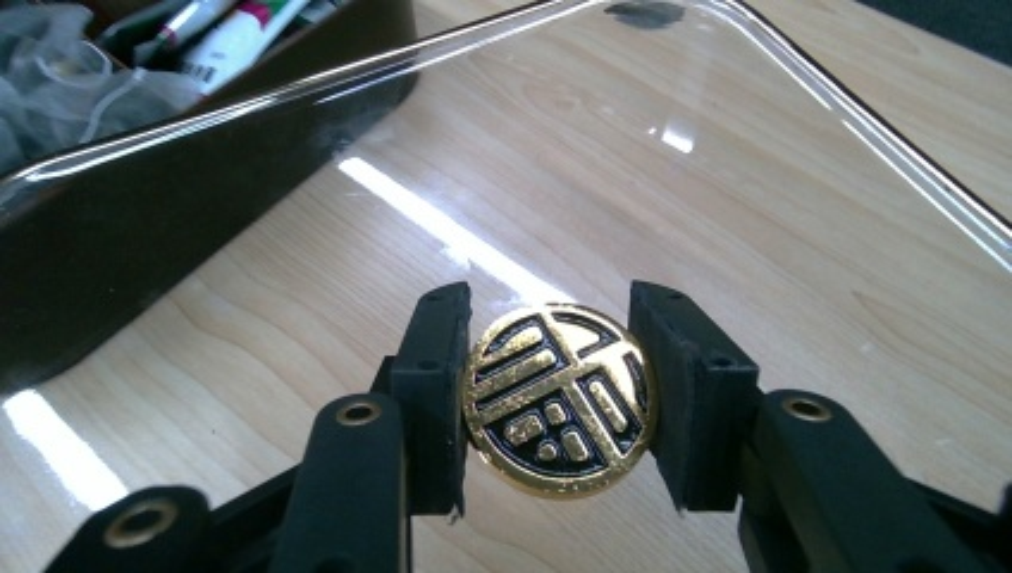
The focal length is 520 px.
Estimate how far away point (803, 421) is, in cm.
6.4
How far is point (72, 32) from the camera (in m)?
0.195
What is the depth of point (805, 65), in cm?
28.1
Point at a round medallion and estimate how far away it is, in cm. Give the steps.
Location: (557, 385)
Opposite edges: (558, 304), (558, 495)
Size in pixels = 495 - 304 = 191 px
Physical size ≈ 3.2 cm
Depth = focal length * physical size / size in pixels = 520 * 3.2 / 191 = 8.7 cm
